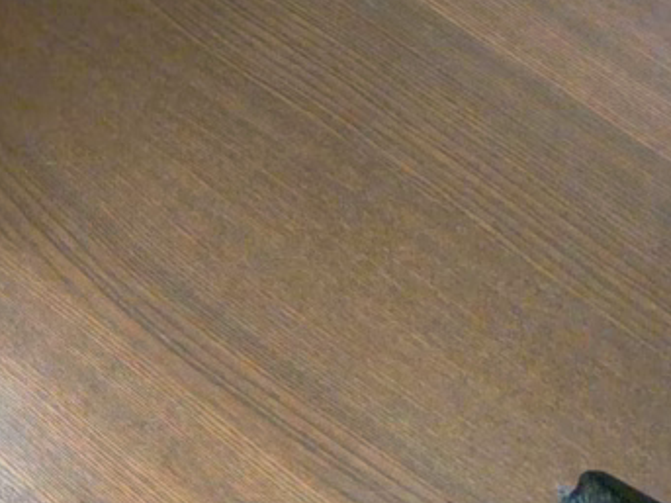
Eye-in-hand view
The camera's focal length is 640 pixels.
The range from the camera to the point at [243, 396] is 35.4 centimeters.
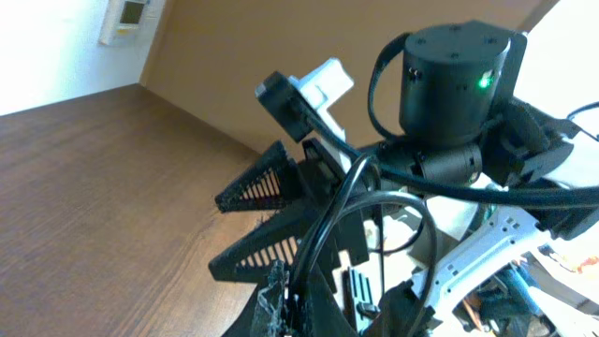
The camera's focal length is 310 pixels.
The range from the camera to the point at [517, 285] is 211.8 centimeters.
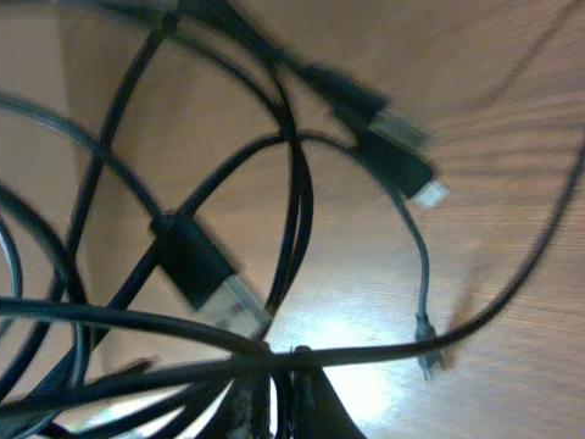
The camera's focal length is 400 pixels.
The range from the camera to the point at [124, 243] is 62.0 centimeters.
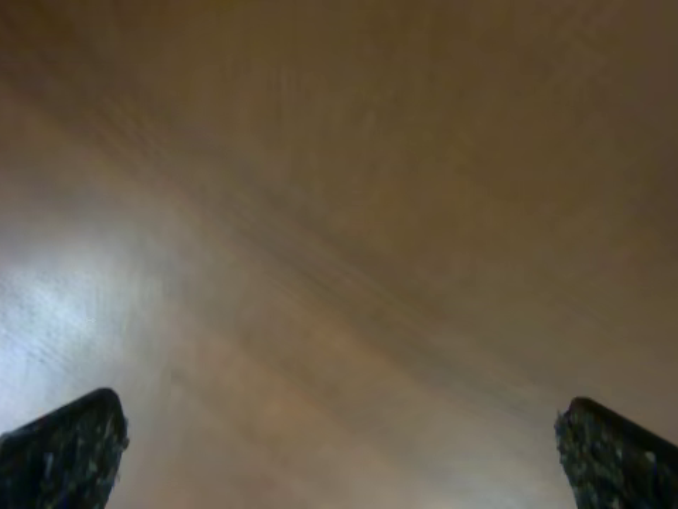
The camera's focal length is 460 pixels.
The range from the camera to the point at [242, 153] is 25.3 centimeters.
